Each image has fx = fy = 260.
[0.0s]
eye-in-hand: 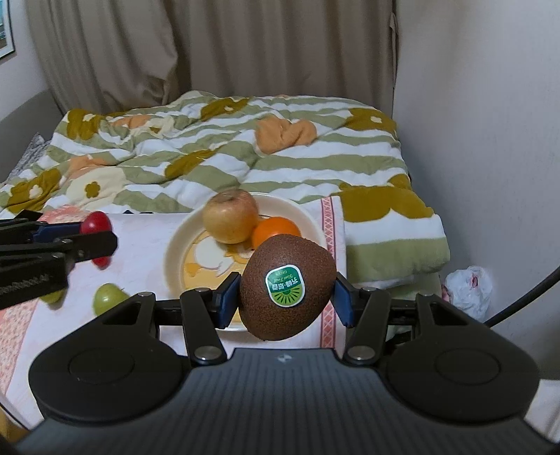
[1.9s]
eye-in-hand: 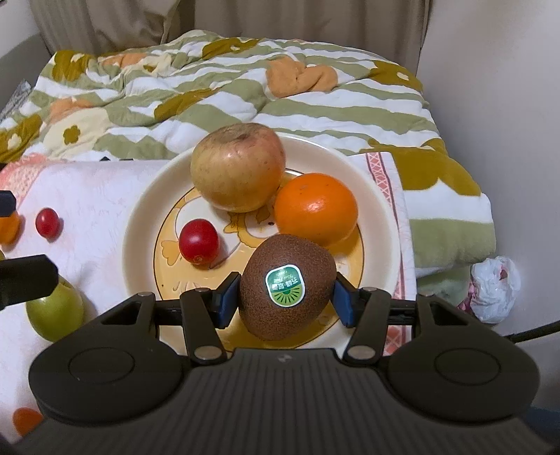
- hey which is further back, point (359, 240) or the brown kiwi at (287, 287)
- Point (359, 240).
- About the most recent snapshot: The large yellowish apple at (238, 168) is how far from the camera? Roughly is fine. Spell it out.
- One hundred sixty-nine millimetres.
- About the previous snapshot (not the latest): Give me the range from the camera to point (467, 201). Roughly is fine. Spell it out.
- Six hundred twenty-four millimetres.
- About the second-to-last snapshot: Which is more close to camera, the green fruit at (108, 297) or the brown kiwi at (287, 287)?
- The brown kiwi.
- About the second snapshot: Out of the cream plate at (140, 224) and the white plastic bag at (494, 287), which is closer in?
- The cream plate.
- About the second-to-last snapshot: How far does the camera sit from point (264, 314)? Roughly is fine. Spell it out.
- One hundred fifteen millimetres.
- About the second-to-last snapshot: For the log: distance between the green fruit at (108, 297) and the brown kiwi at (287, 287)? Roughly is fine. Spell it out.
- Two hundred forty-seven millimetres.
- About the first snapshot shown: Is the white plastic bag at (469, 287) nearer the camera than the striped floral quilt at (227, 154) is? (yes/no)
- Yes.
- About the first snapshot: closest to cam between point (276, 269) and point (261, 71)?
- Point (276, 269).
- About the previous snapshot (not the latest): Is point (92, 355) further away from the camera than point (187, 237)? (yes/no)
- No.
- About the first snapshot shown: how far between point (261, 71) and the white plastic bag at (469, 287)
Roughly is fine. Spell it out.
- One thousand three hundred twenty-eight millimetres.
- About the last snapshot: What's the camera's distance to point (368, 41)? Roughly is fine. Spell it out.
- One thousand thirty-nine millimetres.
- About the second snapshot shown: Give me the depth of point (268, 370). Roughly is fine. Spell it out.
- Fifty-one millimetres.
